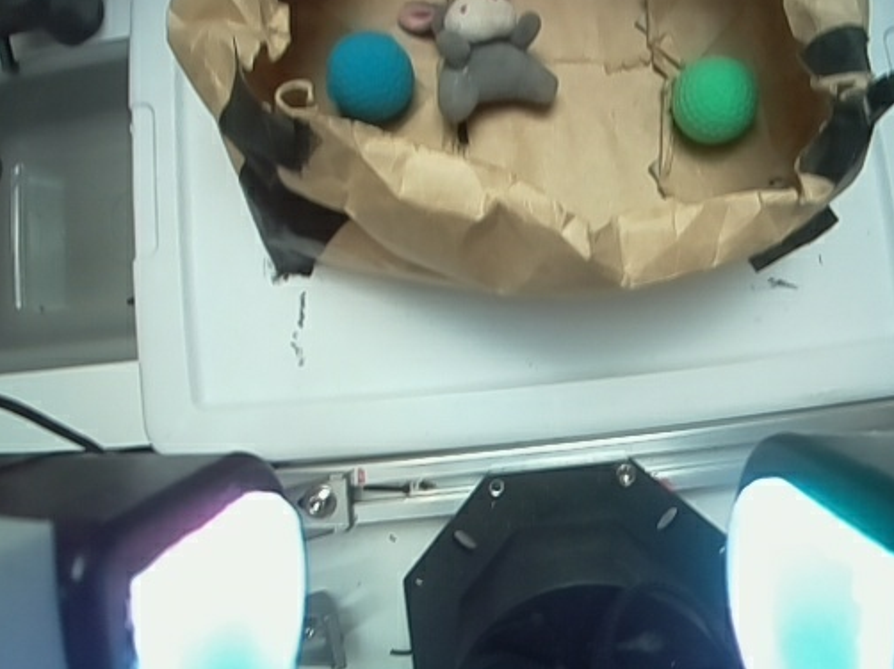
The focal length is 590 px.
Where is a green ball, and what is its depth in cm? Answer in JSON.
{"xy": [716, 100], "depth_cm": 26.3}
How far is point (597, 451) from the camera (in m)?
0.30
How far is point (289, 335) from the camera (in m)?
0.30
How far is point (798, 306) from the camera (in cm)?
30.3
